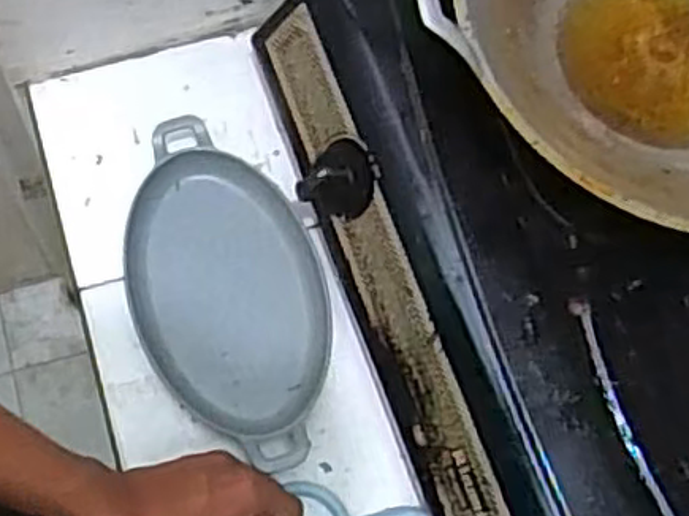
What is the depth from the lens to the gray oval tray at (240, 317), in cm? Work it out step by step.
Edges: (173, 119), (281, 471)
Physical size parallel to the image plane: about 26.4 cm
Apparent size = sqrt((281 - 173)^2 + (471 - 119)^2) = 368 px
Focal length: about 970 px
Distance from the camera = focal length * physical size / apparent size = 970 * 26.4 / 368 = 69.6 cm
